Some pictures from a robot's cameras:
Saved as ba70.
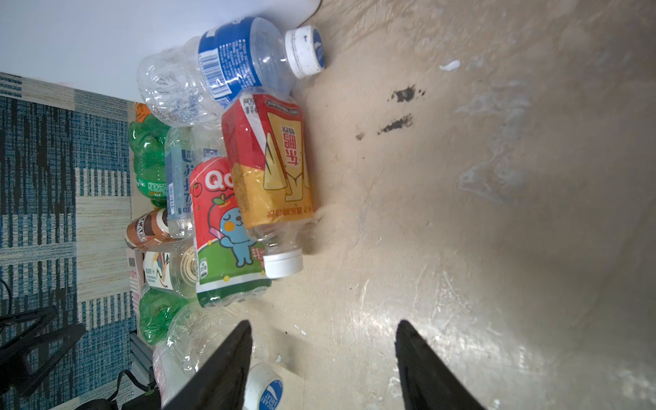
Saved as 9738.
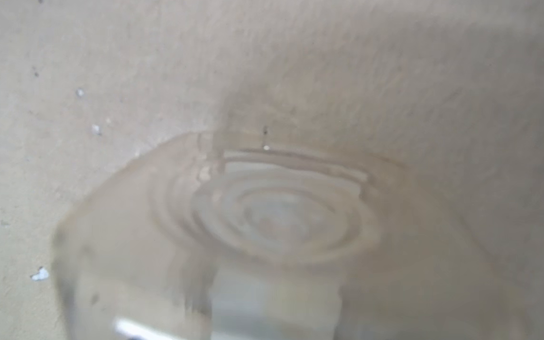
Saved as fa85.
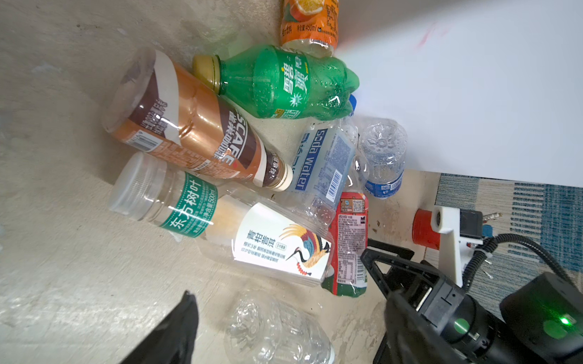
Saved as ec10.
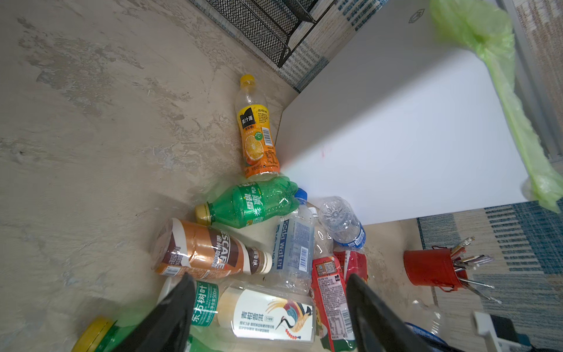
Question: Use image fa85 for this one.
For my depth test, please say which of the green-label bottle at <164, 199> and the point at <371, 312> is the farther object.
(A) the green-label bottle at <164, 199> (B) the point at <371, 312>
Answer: B

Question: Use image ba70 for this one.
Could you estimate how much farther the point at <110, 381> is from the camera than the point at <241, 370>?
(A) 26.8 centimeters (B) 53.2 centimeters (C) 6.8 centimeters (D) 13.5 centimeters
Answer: B

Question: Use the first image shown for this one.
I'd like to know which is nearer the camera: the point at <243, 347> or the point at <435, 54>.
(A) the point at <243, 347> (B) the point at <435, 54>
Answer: A

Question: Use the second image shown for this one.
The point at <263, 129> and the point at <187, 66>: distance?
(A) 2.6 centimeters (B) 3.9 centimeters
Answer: A

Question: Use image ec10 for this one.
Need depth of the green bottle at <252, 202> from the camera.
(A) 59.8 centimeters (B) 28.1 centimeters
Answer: B

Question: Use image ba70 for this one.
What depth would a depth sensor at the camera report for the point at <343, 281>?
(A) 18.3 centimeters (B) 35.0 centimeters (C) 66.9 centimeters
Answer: A

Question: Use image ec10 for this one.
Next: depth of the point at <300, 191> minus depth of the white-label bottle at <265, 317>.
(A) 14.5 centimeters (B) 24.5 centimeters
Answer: A

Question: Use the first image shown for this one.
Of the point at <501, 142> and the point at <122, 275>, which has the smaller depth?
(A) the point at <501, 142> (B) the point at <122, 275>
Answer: A

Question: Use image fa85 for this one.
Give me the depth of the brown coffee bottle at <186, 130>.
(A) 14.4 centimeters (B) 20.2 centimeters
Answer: A

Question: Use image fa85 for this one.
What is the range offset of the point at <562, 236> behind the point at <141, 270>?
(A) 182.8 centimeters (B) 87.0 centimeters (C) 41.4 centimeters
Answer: C

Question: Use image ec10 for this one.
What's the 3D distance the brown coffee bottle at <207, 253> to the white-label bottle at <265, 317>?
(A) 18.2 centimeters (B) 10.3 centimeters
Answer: B

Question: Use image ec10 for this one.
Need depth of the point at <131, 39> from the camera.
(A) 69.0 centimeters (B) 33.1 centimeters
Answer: B

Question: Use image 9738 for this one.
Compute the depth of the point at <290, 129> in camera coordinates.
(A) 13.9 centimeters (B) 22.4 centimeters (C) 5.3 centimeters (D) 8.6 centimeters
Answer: D

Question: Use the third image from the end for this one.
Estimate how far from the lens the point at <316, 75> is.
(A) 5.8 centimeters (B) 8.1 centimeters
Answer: B

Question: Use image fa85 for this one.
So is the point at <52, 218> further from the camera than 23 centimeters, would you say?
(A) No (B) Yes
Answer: A

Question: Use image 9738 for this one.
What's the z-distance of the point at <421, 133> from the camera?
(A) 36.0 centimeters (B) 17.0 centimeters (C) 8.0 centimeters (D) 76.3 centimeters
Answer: C

